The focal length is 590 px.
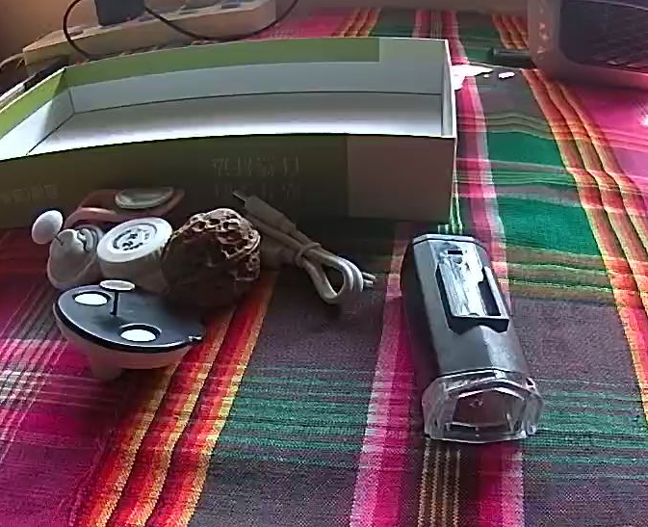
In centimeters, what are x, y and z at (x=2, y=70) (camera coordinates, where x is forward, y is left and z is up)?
(59.2, 36.8, 24.3)

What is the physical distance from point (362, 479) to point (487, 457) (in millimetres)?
31

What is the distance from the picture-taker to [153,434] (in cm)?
14.7

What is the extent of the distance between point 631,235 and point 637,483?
121mm

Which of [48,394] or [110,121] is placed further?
[110,121]

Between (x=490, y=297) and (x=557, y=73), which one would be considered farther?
(x=557, y=73)

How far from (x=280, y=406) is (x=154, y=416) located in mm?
35

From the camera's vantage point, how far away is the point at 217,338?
177 mm

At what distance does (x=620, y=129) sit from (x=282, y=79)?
19.7 centimetres

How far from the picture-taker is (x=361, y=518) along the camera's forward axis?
12.2cm

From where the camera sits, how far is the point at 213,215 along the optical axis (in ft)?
0.589

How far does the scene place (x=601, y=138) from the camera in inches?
11.64

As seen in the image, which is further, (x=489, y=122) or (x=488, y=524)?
(x=489, y=122)

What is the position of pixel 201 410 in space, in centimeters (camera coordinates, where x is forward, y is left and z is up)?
(15.3, 3.3, -3.8)

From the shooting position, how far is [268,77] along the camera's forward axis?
1.125 feet

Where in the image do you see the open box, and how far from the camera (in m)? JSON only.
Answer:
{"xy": [230, 146], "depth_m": 0.214}

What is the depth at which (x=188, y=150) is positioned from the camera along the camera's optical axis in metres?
0.217

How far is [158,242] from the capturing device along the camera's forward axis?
0.621ft
